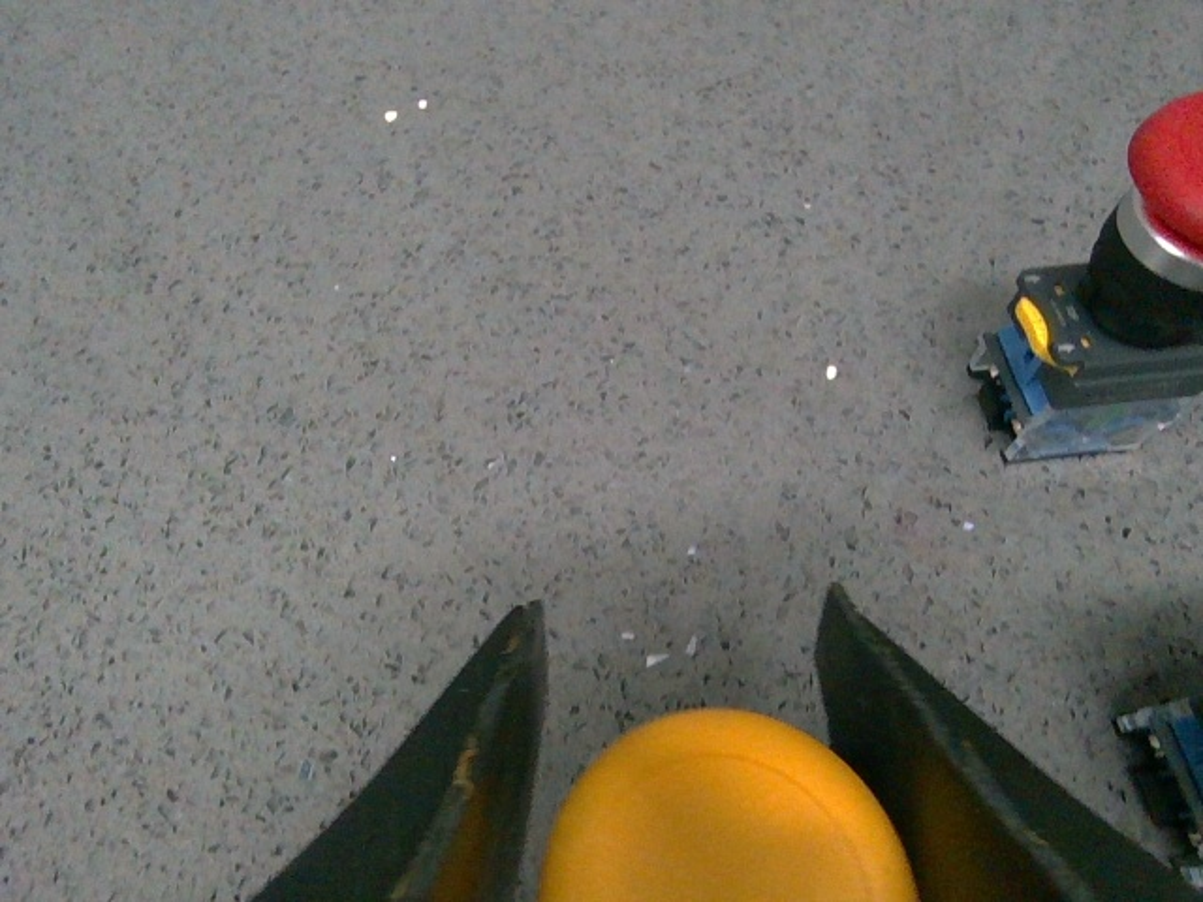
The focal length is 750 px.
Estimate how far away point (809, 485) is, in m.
0.18
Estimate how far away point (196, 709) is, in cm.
16.0
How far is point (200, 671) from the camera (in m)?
0.16
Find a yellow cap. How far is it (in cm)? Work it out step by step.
Position in the image: (707, 807)
Edge pixels: (564, 806), (878, 806)
Span in pixels = 878 - 564 = 314 px
Physical span ≈ 3.1 cm
Distance from the camera = focal length × physical span / span in pixels = 750 × 3.1 / 314 = 7.4 cm
